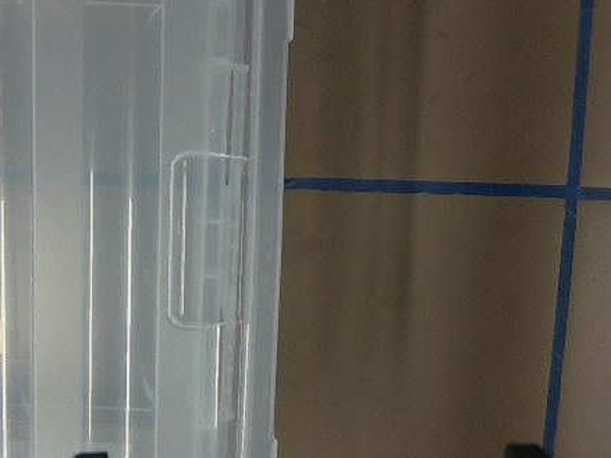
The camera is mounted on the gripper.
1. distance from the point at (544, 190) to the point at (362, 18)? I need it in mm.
192 mm
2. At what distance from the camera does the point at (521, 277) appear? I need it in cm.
52.1 cm
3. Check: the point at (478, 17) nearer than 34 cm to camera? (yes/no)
No
